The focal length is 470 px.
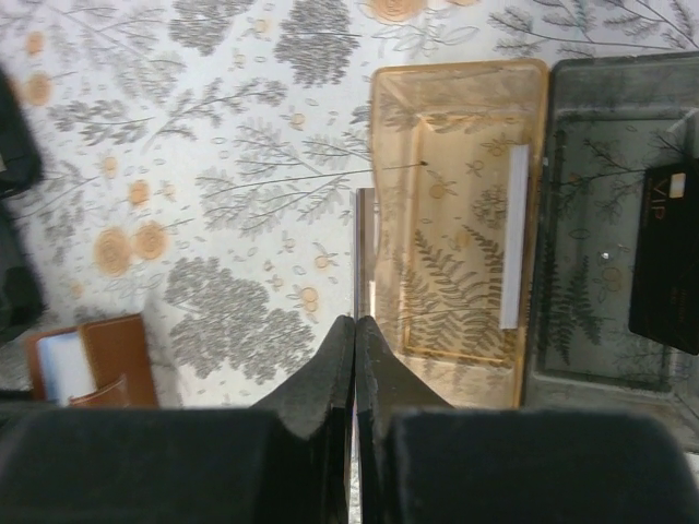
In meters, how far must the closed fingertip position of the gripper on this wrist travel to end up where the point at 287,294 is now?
0.181

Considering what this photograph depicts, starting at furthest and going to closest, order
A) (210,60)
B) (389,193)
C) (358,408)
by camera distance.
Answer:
(210,60) > (389,193) > (358,408)

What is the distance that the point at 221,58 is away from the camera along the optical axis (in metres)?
0.338

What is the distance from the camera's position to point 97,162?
1.260 feet

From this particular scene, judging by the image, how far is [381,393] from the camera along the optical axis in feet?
0.274

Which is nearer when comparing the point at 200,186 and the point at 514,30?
the point at 514,30

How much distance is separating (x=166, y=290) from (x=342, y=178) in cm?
16.5

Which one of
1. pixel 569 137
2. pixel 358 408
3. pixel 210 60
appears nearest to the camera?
pixel 358 408

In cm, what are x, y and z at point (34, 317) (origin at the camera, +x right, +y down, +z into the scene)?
(-26.7, 4.7, 40.2)

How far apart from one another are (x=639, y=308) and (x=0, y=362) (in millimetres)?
517

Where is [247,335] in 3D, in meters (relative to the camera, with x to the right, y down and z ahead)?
(-0.073, 0.053, 0.338)

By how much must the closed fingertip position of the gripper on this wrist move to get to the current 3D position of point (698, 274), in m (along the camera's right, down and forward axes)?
(0.148, -0.015, 0.050)

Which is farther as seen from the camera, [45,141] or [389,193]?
[45,141]

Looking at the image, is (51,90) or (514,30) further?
(51,90)

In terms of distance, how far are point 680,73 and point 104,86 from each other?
1.269 feet

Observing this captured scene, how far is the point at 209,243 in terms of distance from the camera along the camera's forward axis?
347mm

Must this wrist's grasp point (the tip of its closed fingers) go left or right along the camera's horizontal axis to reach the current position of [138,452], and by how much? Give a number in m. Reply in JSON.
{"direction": "left", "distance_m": 0.016}

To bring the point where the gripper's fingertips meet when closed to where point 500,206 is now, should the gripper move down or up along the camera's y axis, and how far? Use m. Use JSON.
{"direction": "up", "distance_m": 0.052}

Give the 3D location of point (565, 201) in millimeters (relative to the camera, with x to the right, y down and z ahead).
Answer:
(119, -34, 259)

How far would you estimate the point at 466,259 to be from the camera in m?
0.279

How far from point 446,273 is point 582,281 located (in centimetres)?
7.5

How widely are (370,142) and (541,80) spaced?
118 millimetres

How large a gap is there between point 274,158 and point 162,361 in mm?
181

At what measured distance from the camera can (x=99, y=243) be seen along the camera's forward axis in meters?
0.387

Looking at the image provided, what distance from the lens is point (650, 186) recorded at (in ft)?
0.777

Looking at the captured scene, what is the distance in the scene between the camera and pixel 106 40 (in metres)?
0.376

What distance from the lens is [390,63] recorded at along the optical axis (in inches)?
11.51
